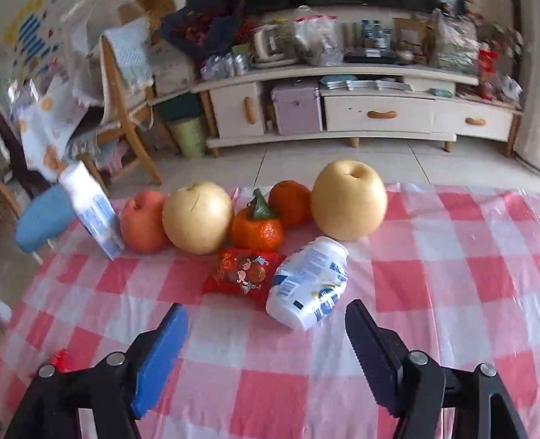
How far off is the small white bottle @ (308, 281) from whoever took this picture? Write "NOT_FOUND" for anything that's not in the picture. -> 209 mm, roughly.
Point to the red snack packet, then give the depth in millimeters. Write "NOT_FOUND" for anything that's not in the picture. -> (244, 273), 239 mm
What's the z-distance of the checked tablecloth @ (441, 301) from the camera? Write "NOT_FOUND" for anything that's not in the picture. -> About 195 mm.
